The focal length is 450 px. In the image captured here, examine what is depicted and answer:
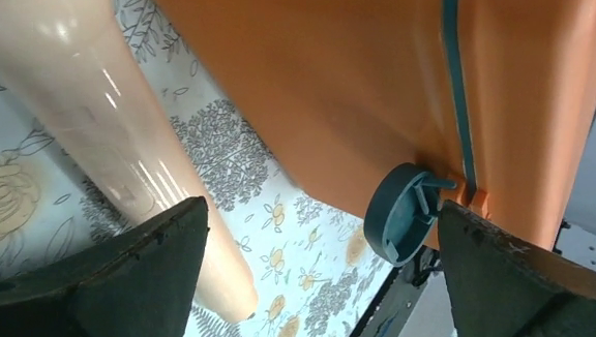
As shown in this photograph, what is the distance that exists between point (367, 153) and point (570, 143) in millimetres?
80

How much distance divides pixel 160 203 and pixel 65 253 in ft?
0.154

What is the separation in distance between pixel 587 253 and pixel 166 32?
0.547m

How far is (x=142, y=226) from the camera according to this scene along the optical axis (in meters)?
0.114

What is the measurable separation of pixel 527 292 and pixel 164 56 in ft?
0.545

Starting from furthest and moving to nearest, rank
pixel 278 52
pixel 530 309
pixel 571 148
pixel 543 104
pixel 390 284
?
pixel 390 284 → pixel 278 52 → pixel 571 148 → pixel 543 104 → pixel 530 309

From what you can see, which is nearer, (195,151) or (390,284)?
(195,151)

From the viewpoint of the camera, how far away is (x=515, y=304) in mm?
83

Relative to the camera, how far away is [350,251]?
0.407 metres

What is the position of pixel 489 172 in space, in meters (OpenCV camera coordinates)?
(0.065, 0.001, 0.147)

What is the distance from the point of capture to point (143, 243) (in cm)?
10.2

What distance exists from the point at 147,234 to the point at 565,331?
3.46 inches

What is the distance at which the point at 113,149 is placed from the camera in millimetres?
149

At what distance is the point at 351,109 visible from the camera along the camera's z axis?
165 mm

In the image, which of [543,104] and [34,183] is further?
[34,183]

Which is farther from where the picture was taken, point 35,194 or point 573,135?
point 35,194

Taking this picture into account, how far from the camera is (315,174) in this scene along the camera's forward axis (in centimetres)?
25.7

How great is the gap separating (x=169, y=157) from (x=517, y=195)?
126 mm

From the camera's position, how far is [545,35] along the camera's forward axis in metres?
0.092

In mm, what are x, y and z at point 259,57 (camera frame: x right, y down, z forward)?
(-15, -43, 171)

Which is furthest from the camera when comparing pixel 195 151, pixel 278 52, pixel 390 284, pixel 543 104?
pixel 390 284

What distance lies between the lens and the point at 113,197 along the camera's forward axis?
6.54 inches

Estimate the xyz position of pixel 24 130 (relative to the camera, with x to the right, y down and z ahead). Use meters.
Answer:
(-0.094, -0.013, 0.157)
